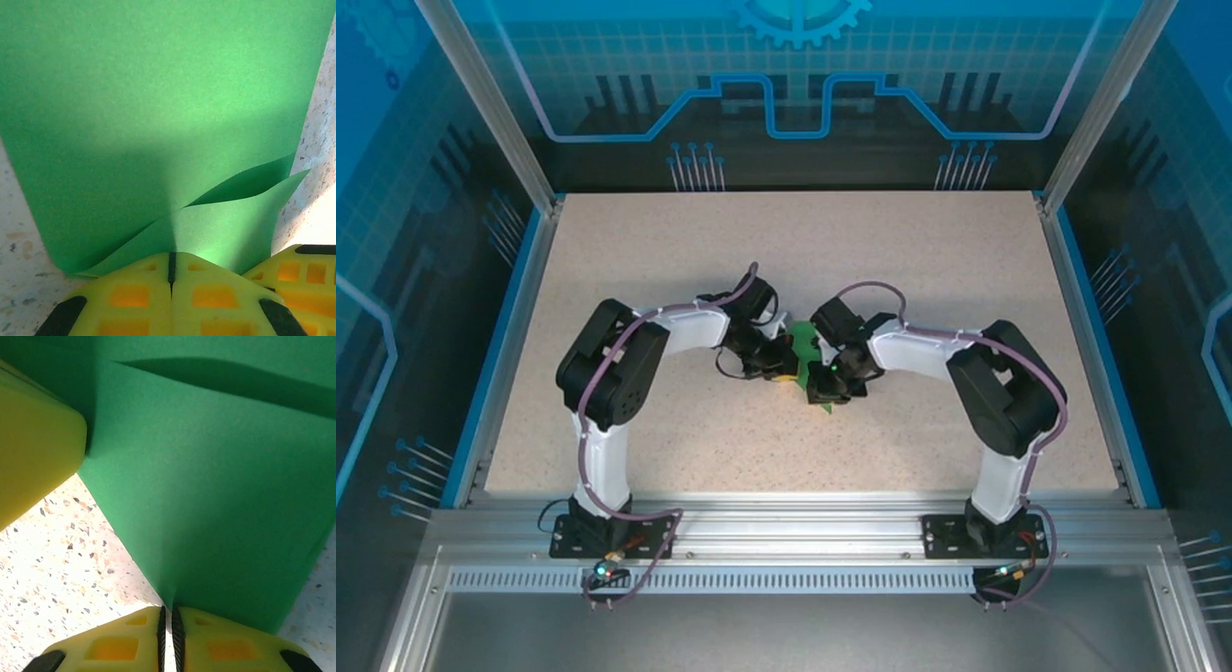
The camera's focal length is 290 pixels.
**For the paper near 239,482, give the up-or-down offset from the gripper's boresight in the wrist image. Use mm. Reply in plain English.**
I'd say 49 mm up.

**Is the paper near 239,482 on the left or right of the gripper as seen in the photo? Reply in plain English.**
From what I can see, right.

